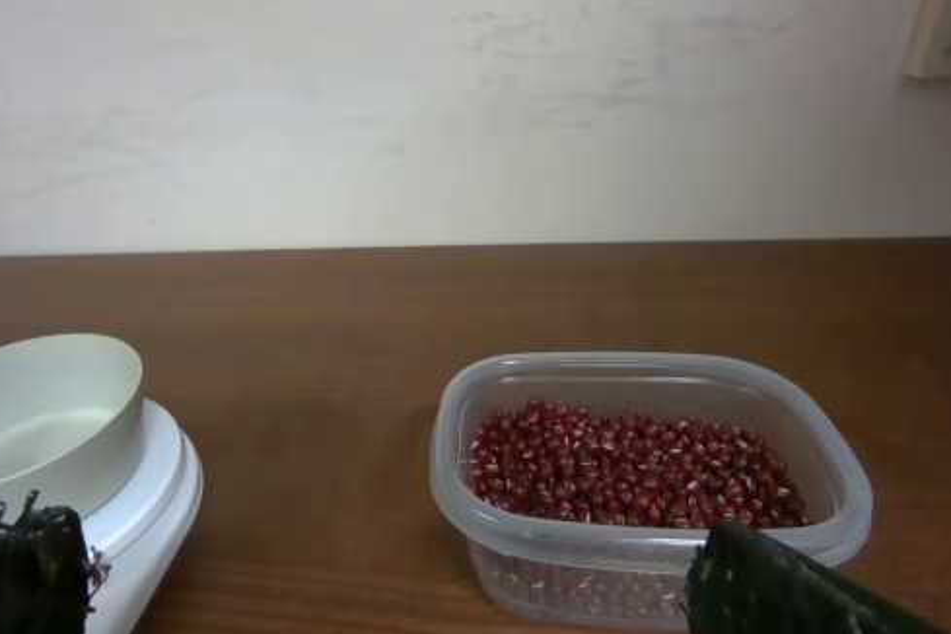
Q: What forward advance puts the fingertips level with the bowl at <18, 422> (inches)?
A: approximately 8.2 inches
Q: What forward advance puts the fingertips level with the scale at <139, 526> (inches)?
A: approximately 5.8 inches
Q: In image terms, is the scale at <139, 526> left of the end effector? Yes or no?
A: yes
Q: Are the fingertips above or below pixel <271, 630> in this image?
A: above
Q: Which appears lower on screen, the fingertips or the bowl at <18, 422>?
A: the fingertips
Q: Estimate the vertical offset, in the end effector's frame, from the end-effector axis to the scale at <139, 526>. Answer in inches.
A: down: 5.4 inches
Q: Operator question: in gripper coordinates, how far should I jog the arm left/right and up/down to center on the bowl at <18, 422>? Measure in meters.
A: left: 0.206 meters and down: 0.123 meters
